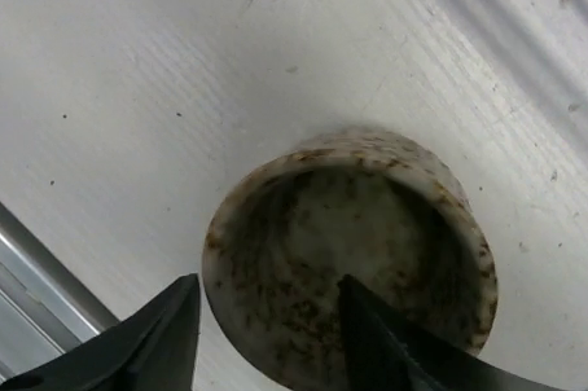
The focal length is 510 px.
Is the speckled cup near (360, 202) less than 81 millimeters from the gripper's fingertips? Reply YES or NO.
YES
